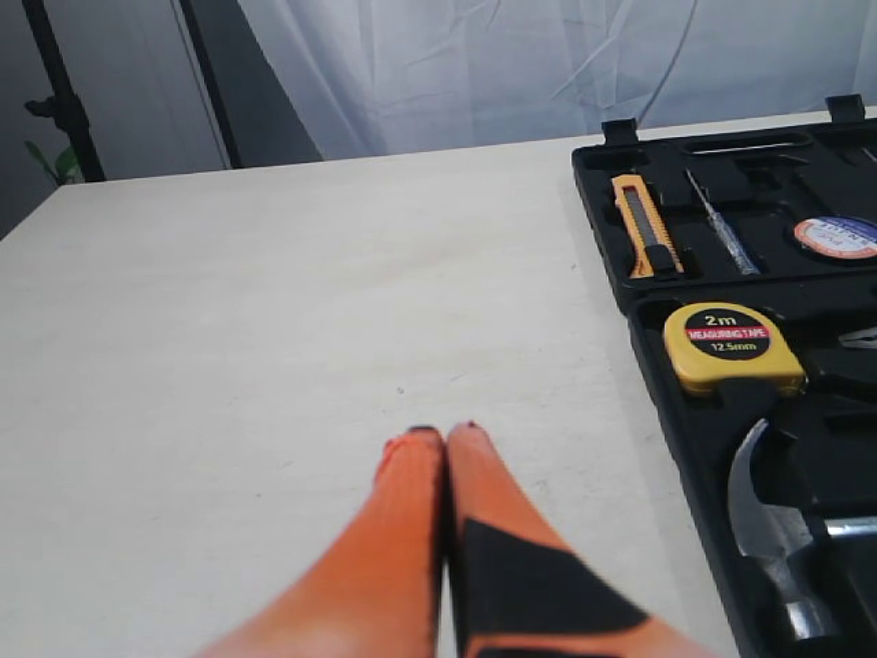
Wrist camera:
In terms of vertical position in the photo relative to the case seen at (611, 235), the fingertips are further down.
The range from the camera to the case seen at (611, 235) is 497mm.
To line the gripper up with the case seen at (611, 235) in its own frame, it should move 128mm right and 59mm down.
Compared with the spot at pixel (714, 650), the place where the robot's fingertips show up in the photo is higher.
